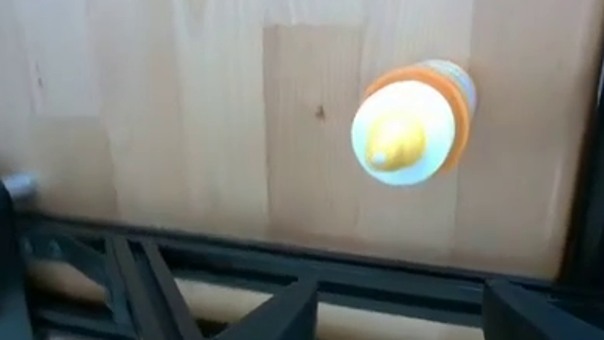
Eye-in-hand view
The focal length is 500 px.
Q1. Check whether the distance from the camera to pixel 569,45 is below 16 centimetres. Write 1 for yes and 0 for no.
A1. 0

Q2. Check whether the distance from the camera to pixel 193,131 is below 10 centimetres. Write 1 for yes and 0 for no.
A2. 0

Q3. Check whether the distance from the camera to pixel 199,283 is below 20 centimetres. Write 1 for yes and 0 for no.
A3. 0

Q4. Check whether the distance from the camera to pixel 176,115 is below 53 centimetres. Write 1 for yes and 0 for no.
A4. 1

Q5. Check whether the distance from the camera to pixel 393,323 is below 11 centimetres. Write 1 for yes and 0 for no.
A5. 0

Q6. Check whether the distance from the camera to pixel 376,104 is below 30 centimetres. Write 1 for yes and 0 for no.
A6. 1

